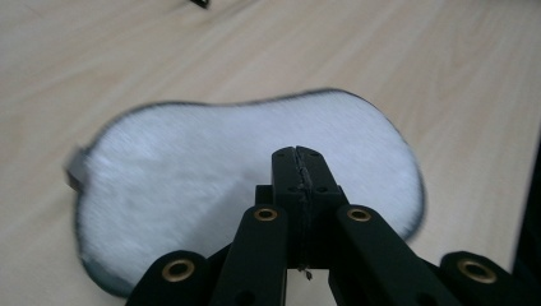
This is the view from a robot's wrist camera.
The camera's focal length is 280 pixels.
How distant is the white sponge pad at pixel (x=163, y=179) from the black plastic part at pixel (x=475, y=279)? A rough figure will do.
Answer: roughly 13 cm
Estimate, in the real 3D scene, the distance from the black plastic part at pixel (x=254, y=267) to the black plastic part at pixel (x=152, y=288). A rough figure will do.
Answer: roughly 2 cm
